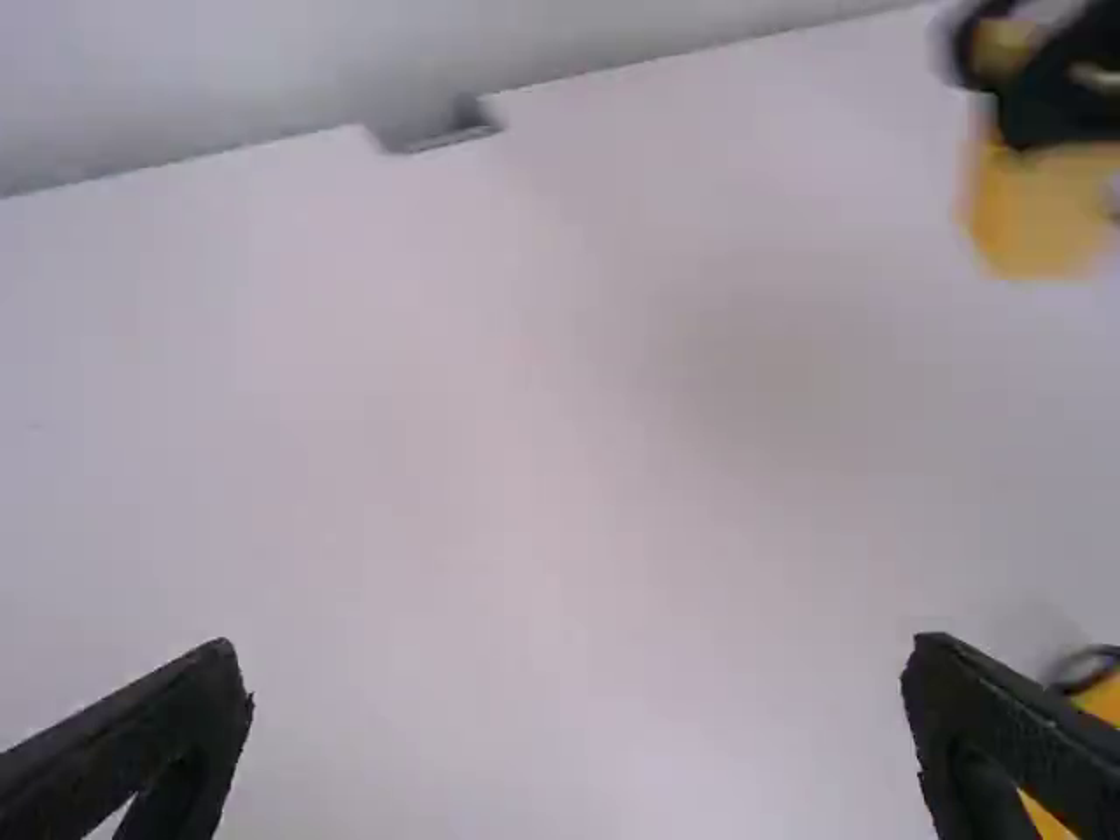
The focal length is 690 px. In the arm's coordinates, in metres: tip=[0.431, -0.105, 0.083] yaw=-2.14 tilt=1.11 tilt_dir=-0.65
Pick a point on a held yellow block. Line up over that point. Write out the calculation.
Held yellow block: at (1036, 214)
Spot straight below the gripper: (509, 802)
Offset right in the picture ≈ 0.095 m
Offset up in the picture ≈ 0.094 m
Picture right, in the arm's axes = (cos(yaw), sin(yaw)) = (cos(-2.14), sin(-2.14)) = (-0.539, -0.842)
Picture up, in the arm's axes = (-sin(yaw), cos(yaw)) = (0.842, -0.539)
Move = offset right · picture right + offset up · picture up = 0.095 · (-0.539, -0.842) + 0.094 · (0.842, -0.539) = (0.028, -0.131) m
Goal = tip + move = (0.431, -0.105) + (0.028, -0.131) = (0.459, -0.236) m
Distance to move = √(0.028² + (-0.131)²) = 0.134 m
Lined up already (within 0.02 m)? 0.134 ≥ 0.02, so no
